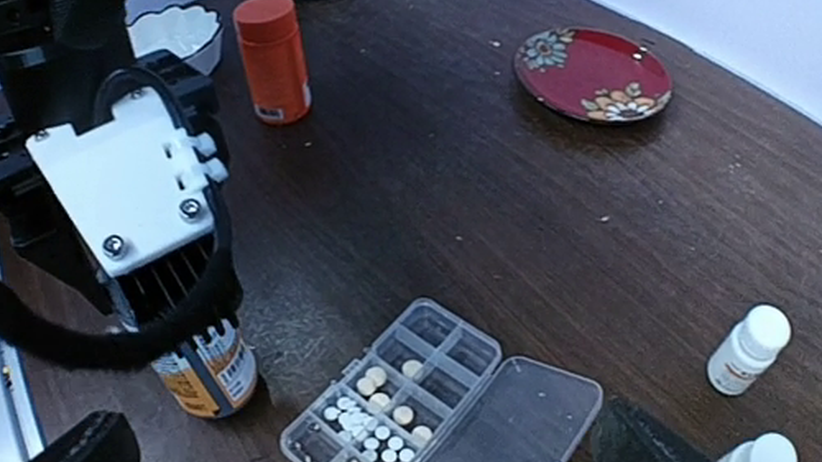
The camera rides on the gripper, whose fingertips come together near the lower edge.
According to the wrist camera, the small orange bottle sits relative to the claw's center line at one centimetre up.
The forward offset of the small orange bottle from the gripper's fingertips along the gripper's pointing direction is thirty-eight centimetres.
Relative to the jaws, the side-to-side position of the small orange bottle is seven centimetres left.
